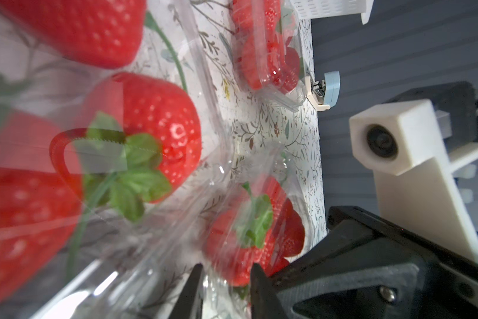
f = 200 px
In which direction and by how much should the end effector translate sideways to align with the white perforated plastic basket @ (317, 1), in centimetres?
right 11.2 centimeters
The white perforated plastic basket @ (317, 1) — depth, in centimetres?
24.2 centimeters
teleop check: sideways distance from claw to the strawberry @ (88, 20), in centimetres?
left 3.3 centimeters
Estimate the distance from the camera to the strawberry @ (88, 20). Answer in centimetres.
4.7 centimeters
Teleop check: in the wrist view, should I jog up or down to line up with the white perforated plastic basket @ (317, 1), and how far, in centimetres?
up 14.2 centimeters
